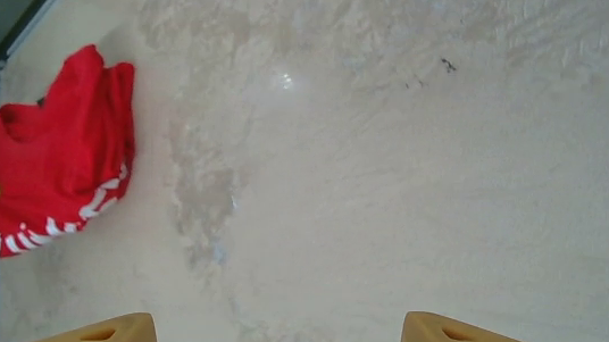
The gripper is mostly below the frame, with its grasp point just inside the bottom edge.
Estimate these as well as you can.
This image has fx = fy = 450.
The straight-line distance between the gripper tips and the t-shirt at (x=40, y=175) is 43.2 cm.
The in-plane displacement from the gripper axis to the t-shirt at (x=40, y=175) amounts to 24.4 cm to the left and 13.4 cm down.
